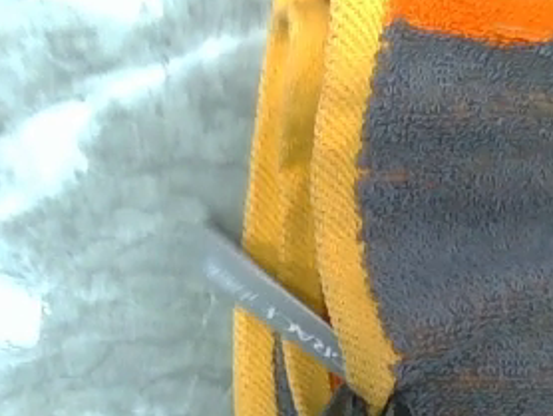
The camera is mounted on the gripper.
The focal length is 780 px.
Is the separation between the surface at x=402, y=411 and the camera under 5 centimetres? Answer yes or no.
no
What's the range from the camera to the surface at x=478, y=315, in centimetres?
about 15.1 centimetres
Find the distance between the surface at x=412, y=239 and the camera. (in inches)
about 6.0 inches
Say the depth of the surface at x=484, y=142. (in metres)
about 0.157 metres
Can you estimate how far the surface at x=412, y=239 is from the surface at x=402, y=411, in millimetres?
about 39 millimetres
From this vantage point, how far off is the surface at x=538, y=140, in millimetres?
about 159 millimetres
